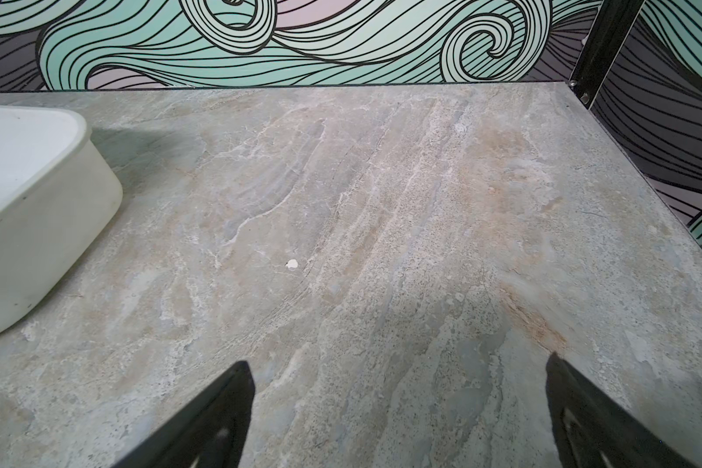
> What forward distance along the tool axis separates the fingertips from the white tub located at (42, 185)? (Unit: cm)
Roughly 9.9 cm
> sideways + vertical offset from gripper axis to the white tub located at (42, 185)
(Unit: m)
0.211 m left; 0.021 m up
